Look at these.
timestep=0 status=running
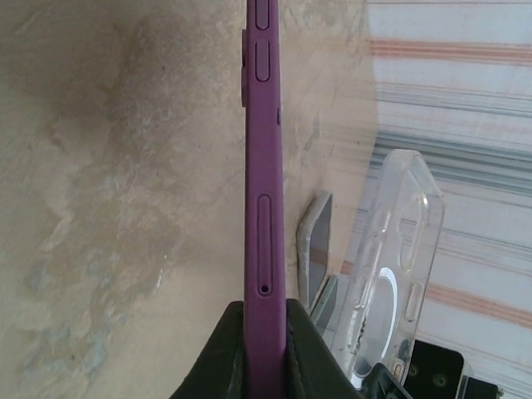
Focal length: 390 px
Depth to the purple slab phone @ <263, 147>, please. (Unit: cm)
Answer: Roughly 8.2 cm
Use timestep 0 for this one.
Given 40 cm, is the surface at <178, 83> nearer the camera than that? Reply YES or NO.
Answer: YES
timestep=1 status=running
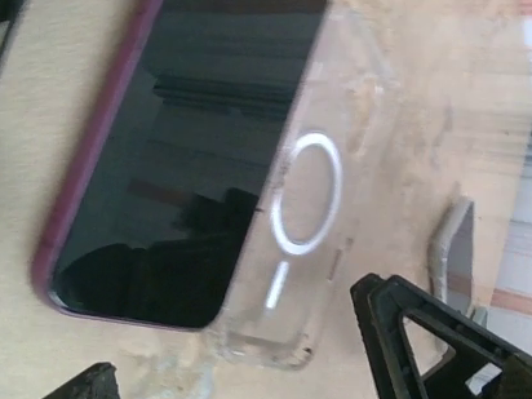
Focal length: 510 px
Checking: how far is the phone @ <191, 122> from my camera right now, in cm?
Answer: Roughly 15.2 cm
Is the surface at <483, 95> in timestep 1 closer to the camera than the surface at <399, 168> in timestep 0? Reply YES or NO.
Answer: NO
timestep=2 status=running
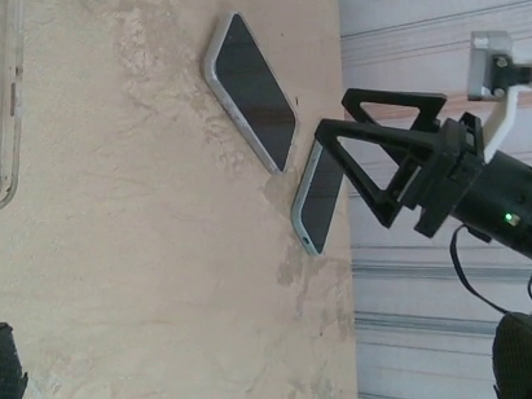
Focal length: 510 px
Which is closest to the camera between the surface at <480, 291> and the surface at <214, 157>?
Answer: The surface at <214, 157>
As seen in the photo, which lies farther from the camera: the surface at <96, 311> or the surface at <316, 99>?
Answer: The surface at <316, 99>
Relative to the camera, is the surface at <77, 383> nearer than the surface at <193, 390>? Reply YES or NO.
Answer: YES
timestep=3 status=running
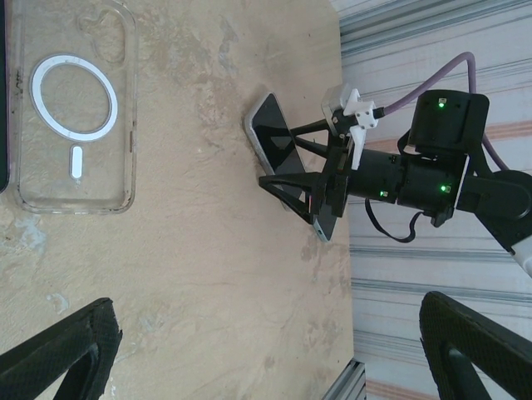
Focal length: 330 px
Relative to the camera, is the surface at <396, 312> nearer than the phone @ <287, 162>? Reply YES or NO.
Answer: NO
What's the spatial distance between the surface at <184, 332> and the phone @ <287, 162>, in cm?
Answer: Roughly 24.4 cm
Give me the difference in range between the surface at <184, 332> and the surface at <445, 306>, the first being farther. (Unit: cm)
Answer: Roughly 20.0 cm
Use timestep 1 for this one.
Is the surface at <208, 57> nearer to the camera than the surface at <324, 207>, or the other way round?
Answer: The surface at <208, 57>
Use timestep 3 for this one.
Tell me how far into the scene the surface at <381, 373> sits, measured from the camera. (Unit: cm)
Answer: Roughly 69.7 cm
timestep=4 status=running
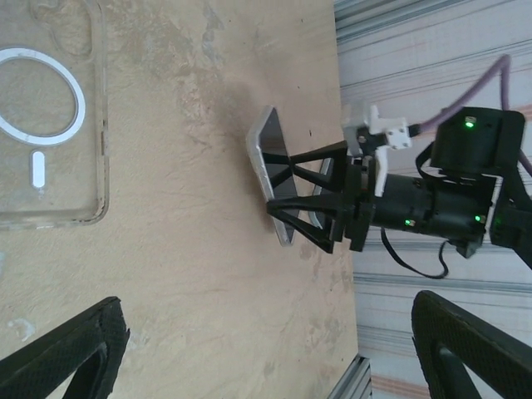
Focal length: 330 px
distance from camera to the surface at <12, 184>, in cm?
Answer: Roughly 17.6 cm
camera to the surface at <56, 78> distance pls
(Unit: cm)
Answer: Roughly 19.8 cm
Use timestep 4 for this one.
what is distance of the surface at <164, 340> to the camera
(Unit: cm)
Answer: Roughly 25.3 cm
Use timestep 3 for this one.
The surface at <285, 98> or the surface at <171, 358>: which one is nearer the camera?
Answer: The surface at <171, 358>
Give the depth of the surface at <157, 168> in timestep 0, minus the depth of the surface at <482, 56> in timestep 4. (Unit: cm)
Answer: -39.5 cm
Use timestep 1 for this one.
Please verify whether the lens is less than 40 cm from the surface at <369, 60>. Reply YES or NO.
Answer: YES
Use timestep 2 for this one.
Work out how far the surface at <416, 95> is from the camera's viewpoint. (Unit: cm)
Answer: Roughly 38.4 cm
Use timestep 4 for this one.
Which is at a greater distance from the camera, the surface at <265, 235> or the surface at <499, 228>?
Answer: The surface at <265, 235>
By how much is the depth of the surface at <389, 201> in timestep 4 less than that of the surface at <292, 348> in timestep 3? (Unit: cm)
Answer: 13.3 cm
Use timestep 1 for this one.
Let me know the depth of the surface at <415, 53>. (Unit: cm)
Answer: Roughly 30.2 cm
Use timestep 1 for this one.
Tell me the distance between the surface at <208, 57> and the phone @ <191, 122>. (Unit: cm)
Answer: Roughly 2.0 cm
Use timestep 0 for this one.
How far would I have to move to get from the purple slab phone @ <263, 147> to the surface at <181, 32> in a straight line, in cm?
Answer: Roughly 10.9 cm
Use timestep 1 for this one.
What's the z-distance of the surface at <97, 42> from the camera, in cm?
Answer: Roughly 13.1 cm
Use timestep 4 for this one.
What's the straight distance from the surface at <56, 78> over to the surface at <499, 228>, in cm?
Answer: Roughly 36.0 cm
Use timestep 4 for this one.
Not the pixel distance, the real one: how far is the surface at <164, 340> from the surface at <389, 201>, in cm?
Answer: Roughly 23.4 cm
